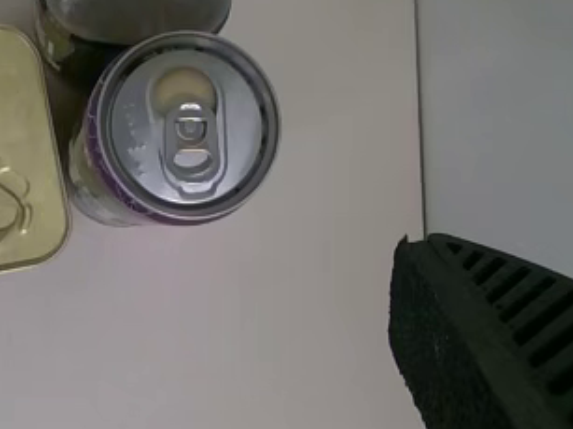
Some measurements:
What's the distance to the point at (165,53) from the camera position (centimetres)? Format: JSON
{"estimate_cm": 21.0}

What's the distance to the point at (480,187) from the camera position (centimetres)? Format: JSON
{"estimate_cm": 37.4}

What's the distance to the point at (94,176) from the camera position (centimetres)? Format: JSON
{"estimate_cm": 21.9}

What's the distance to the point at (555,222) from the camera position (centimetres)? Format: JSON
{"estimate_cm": 32.8}

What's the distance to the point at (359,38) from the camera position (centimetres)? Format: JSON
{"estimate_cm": 40.0}

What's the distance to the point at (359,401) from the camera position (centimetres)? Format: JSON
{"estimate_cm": 39.6}

